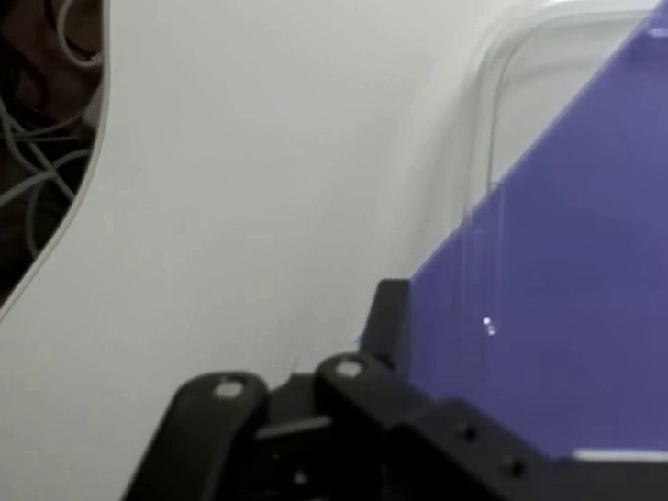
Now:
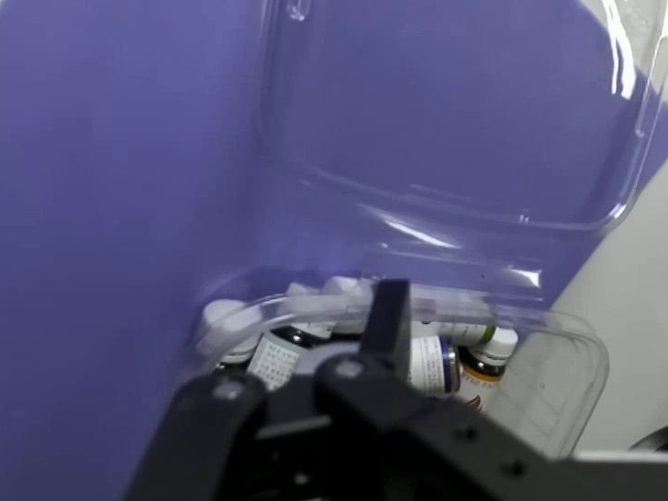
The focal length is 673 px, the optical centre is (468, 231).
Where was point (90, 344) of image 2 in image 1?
out of view
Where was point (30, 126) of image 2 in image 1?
[437, 342]
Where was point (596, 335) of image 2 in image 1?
out of view
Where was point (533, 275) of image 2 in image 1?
out of view
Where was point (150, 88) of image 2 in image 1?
[541, 314]
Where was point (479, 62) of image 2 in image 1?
out of view
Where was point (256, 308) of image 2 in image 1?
out of view
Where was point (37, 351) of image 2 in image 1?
out of view
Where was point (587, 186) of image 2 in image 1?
out of view
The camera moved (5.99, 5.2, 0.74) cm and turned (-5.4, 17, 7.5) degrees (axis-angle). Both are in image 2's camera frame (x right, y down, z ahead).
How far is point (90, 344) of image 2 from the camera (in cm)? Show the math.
Match in image 1: out of view, so can't triangulate
Depth by eye ≈ 23.9 cm
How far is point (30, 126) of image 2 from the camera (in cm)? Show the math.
Match in image 1: (437, 342)
Lens distortion: small
Corrected for the turn = (437, 342) rotated by (5.4, -17, -7.5) degrees = (242, 299)
Shift in x = 242 - 30 = 212 px
Pixels from centre = 242 - 468 = -226 px
Depth = (focal length * move right - pixels from centre * move ahead) / shift = (673 * 5.99 - (-226) * 0.74) / 212 = (4031.27 - (-167.24)) / 212 = 4198.51 / 212 = 19.8 cm
